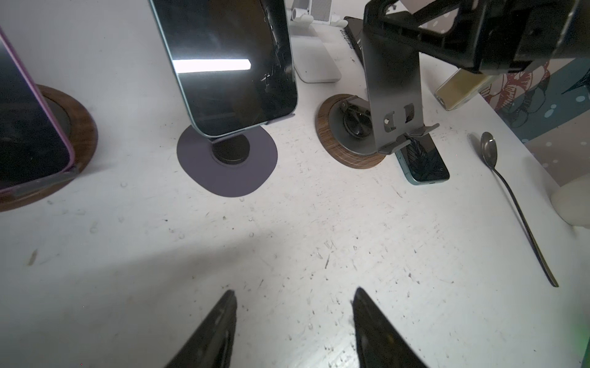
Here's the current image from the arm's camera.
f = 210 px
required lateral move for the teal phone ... right
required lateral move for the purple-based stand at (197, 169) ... left
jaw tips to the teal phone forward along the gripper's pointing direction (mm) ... 182
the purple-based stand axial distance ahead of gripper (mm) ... 96
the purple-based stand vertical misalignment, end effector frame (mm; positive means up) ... 17
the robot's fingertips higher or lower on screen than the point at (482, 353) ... higher
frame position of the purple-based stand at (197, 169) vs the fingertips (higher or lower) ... higher
